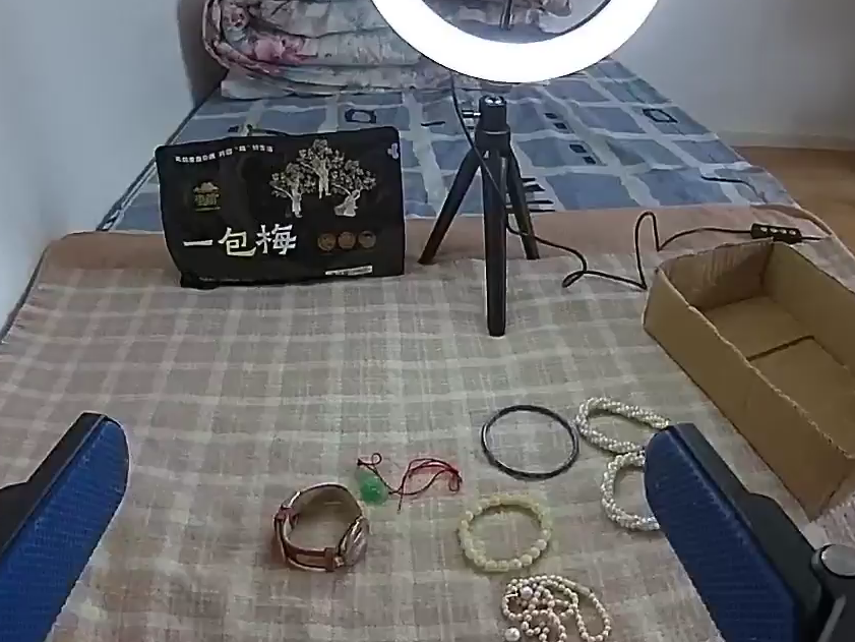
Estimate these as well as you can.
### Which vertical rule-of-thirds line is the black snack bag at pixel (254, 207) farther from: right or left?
Right.

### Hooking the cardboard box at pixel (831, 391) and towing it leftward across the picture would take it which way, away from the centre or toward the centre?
Toward the centre.

